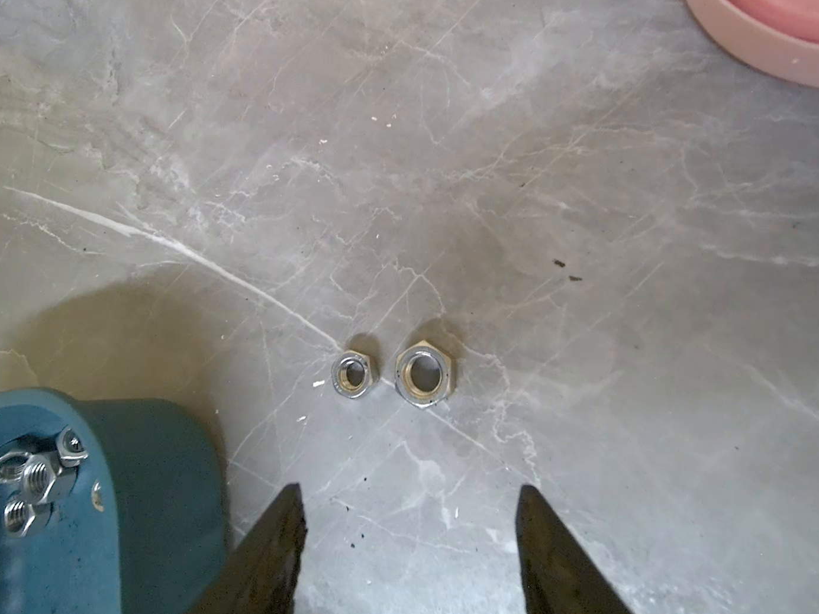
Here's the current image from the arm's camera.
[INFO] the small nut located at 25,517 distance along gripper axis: 7.6 cm
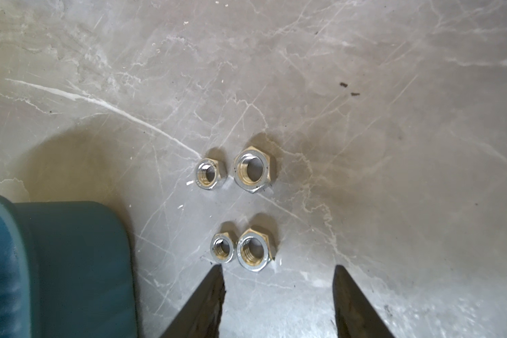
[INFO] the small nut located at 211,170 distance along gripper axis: 7.3 cm
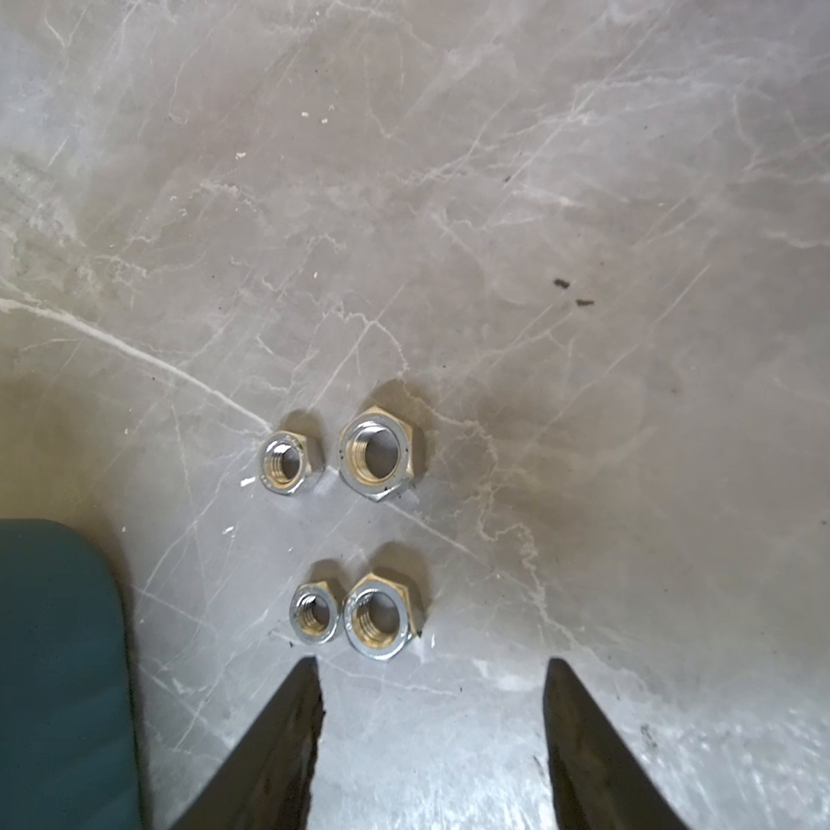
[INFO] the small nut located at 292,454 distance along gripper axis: 7.5 cm
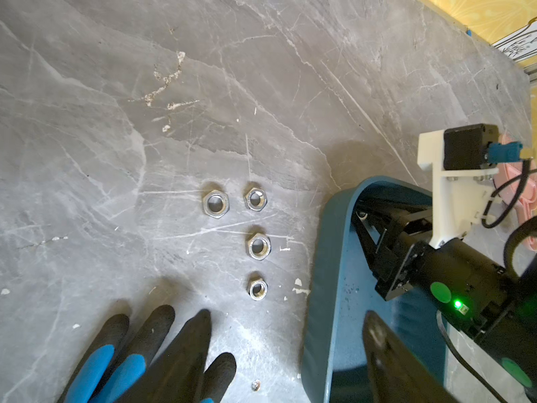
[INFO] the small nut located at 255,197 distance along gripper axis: 15.0 cm
